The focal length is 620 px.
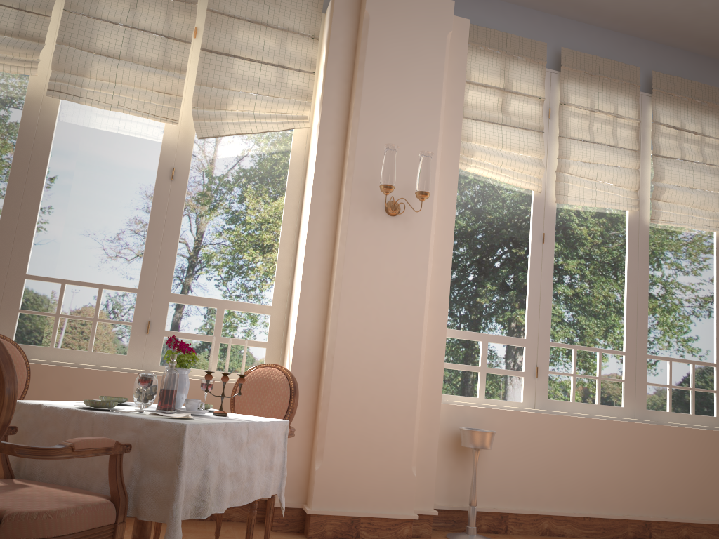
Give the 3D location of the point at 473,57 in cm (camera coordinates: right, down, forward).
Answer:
(86, -166, 469)

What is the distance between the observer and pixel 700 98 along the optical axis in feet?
17.0

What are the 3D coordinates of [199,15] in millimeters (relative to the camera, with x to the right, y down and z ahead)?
(-1086, -1774, 4214)

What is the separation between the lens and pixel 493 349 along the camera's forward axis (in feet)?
14.5

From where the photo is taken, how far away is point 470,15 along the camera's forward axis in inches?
193

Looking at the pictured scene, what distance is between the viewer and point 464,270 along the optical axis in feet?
14.6

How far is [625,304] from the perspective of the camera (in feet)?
15.6

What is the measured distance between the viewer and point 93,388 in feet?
11.7

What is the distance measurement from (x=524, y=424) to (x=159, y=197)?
2847 millimetres

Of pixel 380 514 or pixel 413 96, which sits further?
pixel 413 96

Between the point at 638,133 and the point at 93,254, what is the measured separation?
4.16 meters

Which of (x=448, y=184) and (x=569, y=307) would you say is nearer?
(x=448, y=184)

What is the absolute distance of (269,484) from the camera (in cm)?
254

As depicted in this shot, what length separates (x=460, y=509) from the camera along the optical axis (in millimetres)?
4012

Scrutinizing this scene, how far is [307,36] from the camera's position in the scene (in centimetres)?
419

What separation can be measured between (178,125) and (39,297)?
137cm

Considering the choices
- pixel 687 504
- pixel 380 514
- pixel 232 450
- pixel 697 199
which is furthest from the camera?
pixel 697 199

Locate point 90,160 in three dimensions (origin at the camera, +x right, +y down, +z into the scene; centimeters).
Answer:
(-169, -73, 390)

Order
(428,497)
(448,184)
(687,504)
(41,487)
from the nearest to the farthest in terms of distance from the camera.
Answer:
(41,487), (428,497), (448,184), (687,504)

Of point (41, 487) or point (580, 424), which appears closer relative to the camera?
point (41, 487)

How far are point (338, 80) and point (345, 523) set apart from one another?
2709 mm

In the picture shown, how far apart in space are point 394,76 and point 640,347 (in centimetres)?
275

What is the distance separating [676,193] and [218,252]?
141 inches
